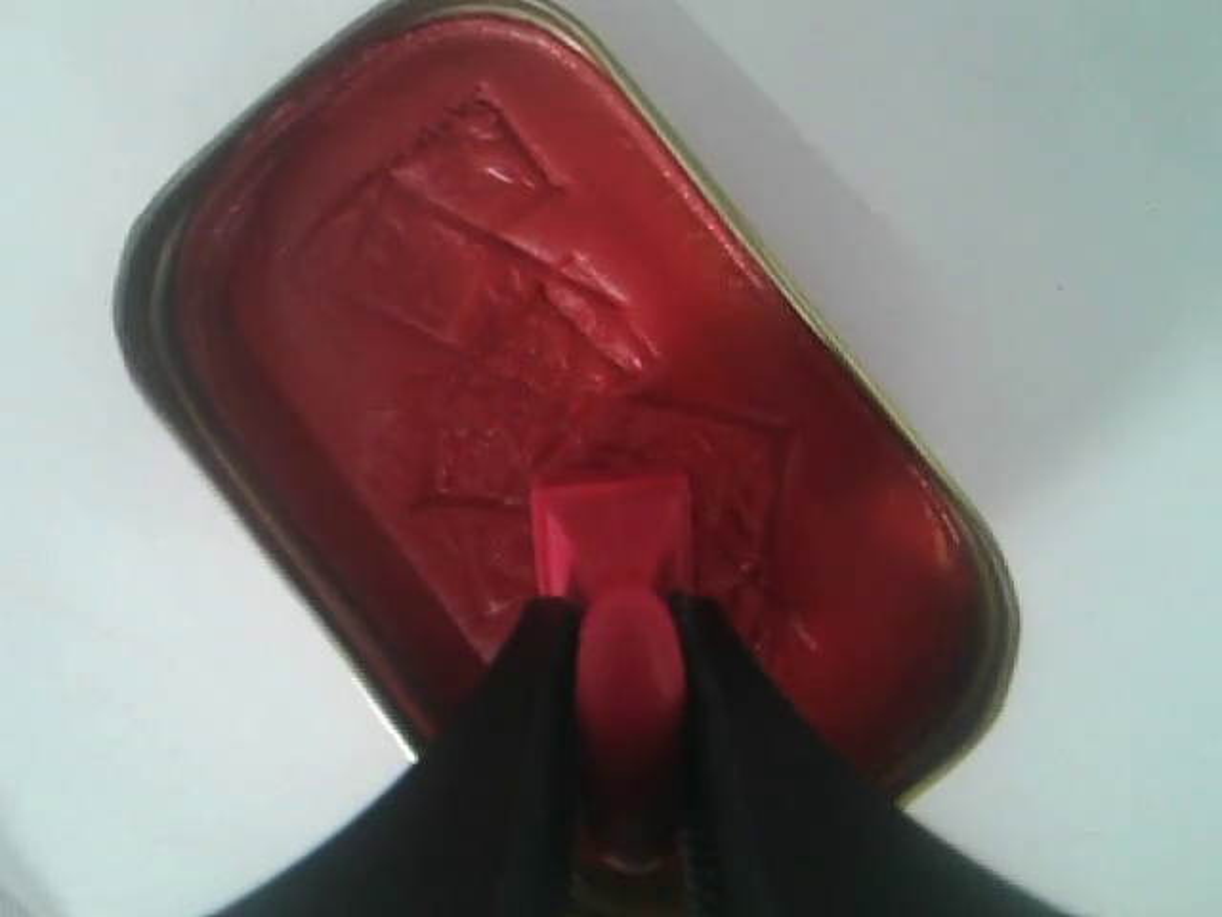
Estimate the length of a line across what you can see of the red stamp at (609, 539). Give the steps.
Actual size ≈ 1.9 cm
Edges: (535, 546), (691, 532)
Size in pixels = √((691 − 535)² + (546 − 532)²) = 157 px
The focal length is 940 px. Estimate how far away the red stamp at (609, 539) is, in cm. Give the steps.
Depth = focal length × actual size / size in pixels = 940 × 1.9 / 157 = 11.4 cm
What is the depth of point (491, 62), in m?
0.151
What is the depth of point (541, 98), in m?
0.152
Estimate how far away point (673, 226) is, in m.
0.155
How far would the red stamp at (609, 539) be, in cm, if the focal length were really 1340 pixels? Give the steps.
Depth = focal length × actual size / size in pixels = 1340 × 1.9 / 157 = 16.2 cm
